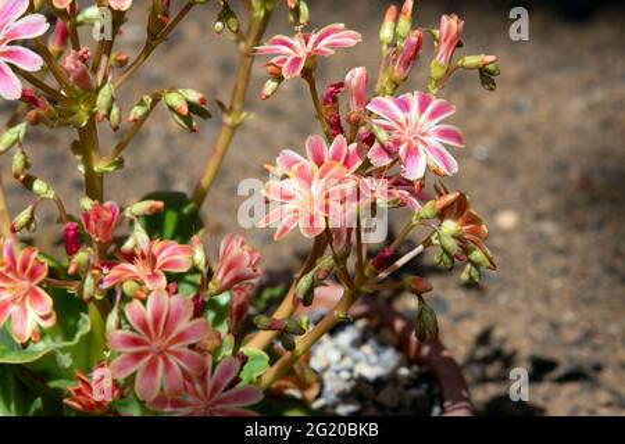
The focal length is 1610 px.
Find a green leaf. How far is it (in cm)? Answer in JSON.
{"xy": [172, 217], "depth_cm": 56.5}
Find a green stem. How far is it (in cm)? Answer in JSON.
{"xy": [232, 108], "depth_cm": 55.4}
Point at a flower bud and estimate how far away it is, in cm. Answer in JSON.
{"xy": [407, 56], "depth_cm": 47.9}
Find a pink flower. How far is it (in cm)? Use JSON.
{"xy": [211, 393], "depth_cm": 48.1}
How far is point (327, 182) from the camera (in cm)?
45.5
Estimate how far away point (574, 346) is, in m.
0.71
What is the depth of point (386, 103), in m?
0.47
